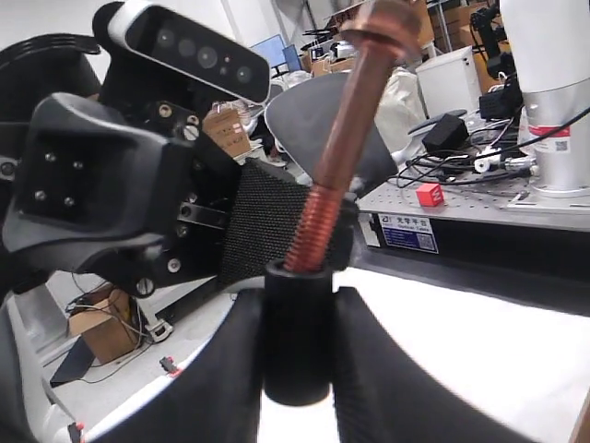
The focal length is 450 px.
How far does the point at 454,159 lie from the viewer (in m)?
0.913

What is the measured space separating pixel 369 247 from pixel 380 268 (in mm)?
114

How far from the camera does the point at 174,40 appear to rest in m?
0.175

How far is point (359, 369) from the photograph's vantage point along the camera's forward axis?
8.8cm

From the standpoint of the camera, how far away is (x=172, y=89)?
0.192 metres

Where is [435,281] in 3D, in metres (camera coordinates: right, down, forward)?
(0.217, 0.124, 0.712)

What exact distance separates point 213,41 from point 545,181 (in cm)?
63.7

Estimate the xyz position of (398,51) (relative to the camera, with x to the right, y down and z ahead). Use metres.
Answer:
(0.020, -0.031, 0.092)

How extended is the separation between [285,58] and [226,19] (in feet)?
2.586

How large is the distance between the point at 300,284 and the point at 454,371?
1.556 ft

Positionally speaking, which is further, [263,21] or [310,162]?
[263,21]

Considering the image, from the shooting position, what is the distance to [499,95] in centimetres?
100.6

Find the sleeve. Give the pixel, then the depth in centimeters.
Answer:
[296, 354], 10.4 centimeters

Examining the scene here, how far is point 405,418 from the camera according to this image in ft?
0.231

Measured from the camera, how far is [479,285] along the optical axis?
65.8cm

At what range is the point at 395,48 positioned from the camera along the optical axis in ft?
0.302

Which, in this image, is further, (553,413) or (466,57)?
(466,57)

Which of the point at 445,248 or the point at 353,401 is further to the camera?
the point at 445,248
